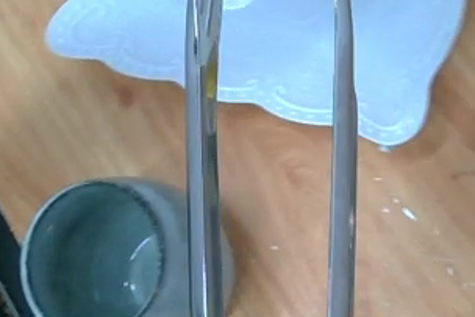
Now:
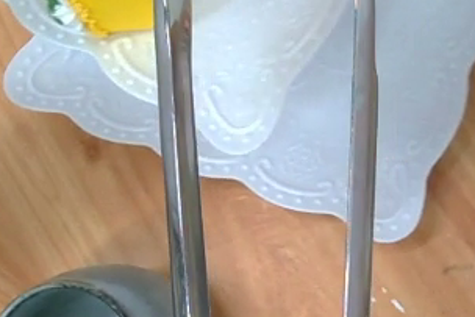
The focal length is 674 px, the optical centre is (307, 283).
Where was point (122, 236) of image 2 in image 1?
[151, 171]
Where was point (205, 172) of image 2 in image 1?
[225, 99]
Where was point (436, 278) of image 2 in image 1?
[445, 185]
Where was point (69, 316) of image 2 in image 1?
[101, 233]
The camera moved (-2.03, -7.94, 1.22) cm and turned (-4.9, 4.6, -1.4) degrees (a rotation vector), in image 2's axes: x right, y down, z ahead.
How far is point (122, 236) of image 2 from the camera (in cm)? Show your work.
In image 1: (151, 171)
Lens distortion: small
With the camera's turn undone = (151, 171) rotated by (4.9, -4.6, 1.4) degrees = (93, 103)
Parallax in y = 103 − 236 = -133 px
Pixels from centre = 103 − 283 = -180 px
Depth = (focal length × move down − pixels from centre × move ahead) / parallax = (674 × (-7.94) − (-180) × 1.22) / (-133) = (-5351.56 − (-219.6)) / (-133) = -5131.96 / (-133) = 38.6 cm
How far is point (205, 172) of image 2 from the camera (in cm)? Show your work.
In image 1: (225, 99)
Lens distortion: small
With the camera's turn undone = (225, 99) rotated by (4.9, -4.6, 1.4) degrees = (172, 30)
Parallax in y = 30 − 172 = -142 px
Pixels from centre = 30 − 283 = -253 px
Depth = (focal length × move down − pixels from centre × move ahead) / parallax = (674 × (-7.94) − (-253) × 1.22) / (-142) = (-5351.56 − (-308.66)) / (-142) = -5042.9 / (-142) = 35.5 cm
